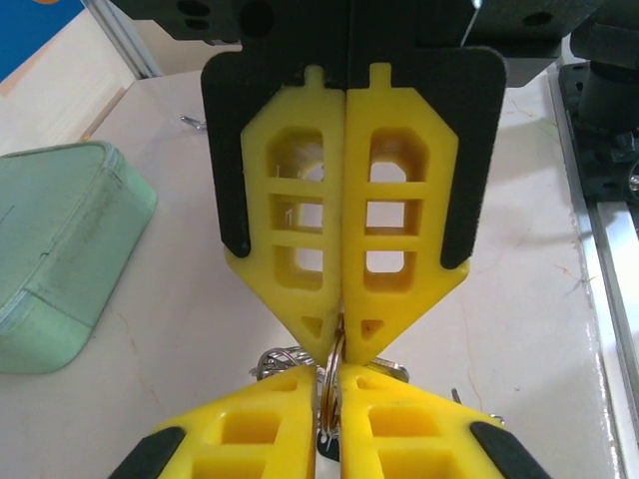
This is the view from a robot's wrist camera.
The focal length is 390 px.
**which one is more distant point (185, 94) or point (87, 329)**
I think point (185, 94).

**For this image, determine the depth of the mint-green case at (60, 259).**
About 37.3 cm.

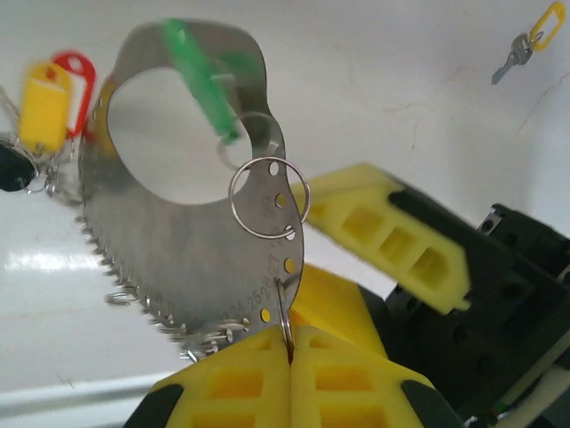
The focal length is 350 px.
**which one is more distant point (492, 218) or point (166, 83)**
I think point (166, 83).

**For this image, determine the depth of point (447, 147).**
About 31.3 cm.

